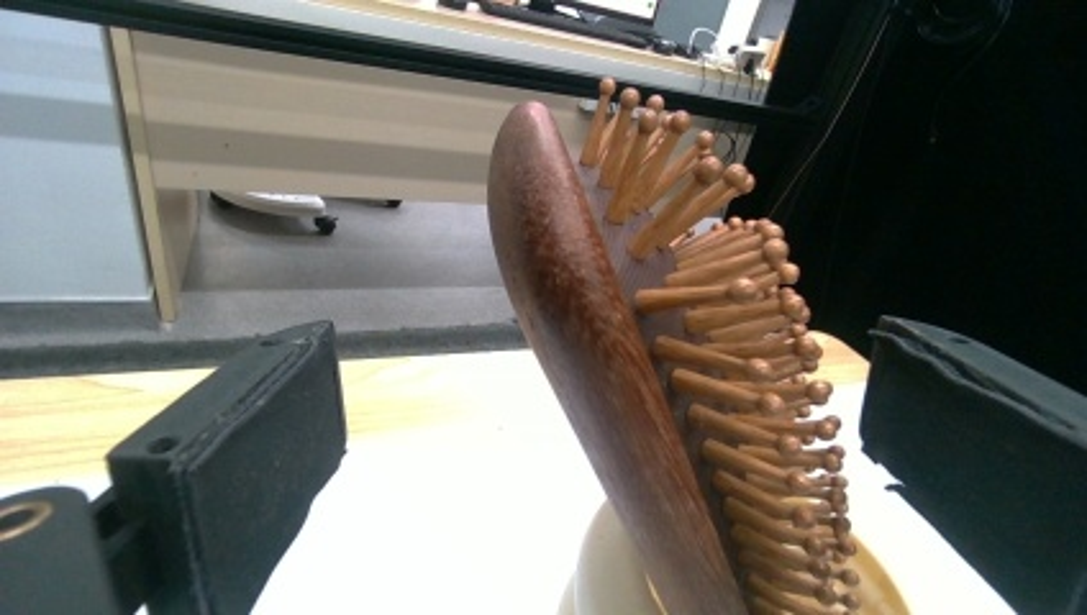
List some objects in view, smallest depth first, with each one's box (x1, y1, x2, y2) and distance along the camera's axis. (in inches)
- beige cup: [559, 502, 910, 615], 5.8 in
- office desk: [0, 336, 1010, 615], 11.1 in
- office desk: [5, 0, 802, 323], 45.2 in

